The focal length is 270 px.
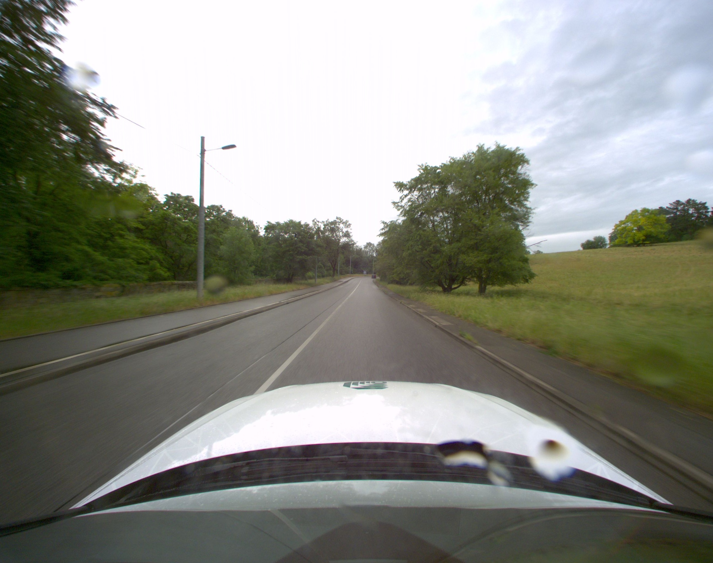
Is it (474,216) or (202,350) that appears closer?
(202,350)

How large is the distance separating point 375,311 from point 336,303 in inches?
198

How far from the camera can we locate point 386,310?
44.6ft

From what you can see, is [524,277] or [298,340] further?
[524,277]

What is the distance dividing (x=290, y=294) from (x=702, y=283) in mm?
53726

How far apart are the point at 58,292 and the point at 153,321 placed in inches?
256

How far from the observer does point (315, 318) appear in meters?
10.8

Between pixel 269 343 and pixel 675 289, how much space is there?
49714mm

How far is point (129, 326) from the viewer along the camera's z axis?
320 inches

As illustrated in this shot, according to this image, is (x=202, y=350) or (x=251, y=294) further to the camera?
(x=251, y=294)

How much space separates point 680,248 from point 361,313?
365 ft

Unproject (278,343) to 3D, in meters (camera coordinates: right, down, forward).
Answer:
(-2.08, 1.56, 6.68)

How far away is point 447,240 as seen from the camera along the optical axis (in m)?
23.5

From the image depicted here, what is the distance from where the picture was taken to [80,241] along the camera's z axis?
55.2 feet

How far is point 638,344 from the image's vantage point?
3.77 metres

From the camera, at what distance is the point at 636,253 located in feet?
253

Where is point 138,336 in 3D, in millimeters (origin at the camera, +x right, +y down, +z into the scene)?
(-5862, 1459, 7021)

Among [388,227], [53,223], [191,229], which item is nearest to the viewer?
[53,223]

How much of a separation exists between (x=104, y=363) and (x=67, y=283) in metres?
10.5

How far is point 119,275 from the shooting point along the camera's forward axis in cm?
1572

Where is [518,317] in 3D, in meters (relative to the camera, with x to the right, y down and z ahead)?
(4.20, 0.98, 7.12)

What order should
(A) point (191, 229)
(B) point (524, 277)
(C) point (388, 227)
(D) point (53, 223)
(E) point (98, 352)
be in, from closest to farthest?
1. (E) point (98, 352)
2. (D) point (53, 223)
3. (B) point (524, 277)
4. (C) point (388, 227)
5. (A) point (191, 229)

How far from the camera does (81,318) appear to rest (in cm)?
799
